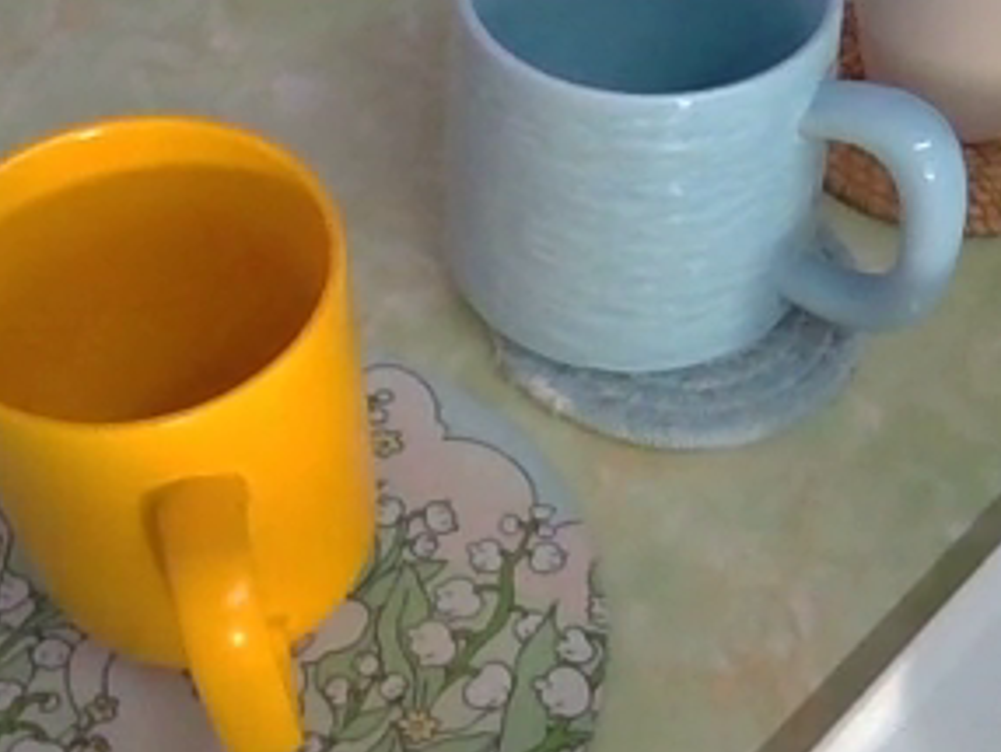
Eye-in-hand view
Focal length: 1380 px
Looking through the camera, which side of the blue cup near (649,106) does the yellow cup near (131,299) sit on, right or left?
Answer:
left
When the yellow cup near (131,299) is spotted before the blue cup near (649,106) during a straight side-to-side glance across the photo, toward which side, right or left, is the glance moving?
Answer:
right
